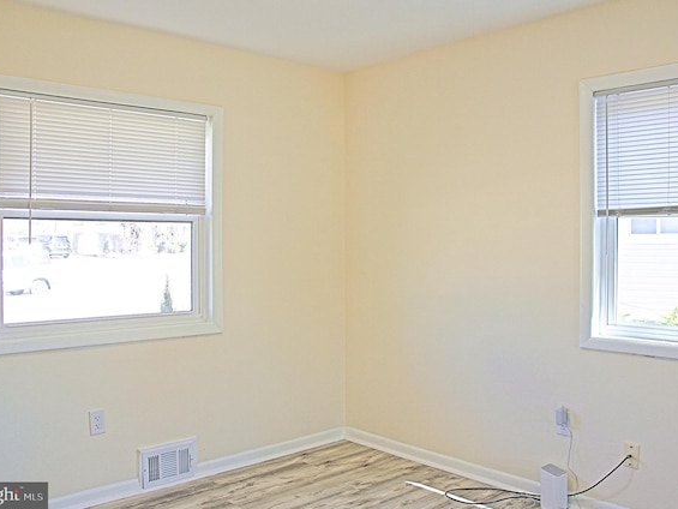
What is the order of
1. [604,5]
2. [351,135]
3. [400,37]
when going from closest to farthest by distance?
1. [604,5]
2. [400,37]
3. [351,135]

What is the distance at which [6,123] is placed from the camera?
3081 millimetres

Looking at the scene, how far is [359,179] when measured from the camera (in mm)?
4303

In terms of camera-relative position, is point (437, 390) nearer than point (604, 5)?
No

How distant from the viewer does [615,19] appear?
2.98 metres

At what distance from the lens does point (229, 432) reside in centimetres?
381

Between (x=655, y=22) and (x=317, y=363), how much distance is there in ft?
9.08

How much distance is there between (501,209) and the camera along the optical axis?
347 cm

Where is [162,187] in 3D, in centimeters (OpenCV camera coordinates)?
(-99, -37, 358)

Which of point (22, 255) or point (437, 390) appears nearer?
point (22, 255)

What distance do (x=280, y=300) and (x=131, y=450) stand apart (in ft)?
4.06

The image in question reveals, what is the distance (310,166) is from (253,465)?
1921 millimetres

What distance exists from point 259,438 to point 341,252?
1341 millimetres

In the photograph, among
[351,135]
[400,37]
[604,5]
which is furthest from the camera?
[351,135]

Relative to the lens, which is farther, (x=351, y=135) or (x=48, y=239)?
(x=351, y=135)

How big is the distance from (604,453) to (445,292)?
1.21 m

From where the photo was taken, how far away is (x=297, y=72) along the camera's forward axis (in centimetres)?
412

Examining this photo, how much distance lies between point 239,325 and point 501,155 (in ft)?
6.00

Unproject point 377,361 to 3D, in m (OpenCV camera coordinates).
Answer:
(0.25, 0.71, 4.20)

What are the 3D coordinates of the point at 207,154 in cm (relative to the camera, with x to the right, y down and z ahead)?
(-77, -59, 374)

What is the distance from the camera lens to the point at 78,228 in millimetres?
3339

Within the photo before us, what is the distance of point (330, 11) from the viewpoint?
3.17 metres

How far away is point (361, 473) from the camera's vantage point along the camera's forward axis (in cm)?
370
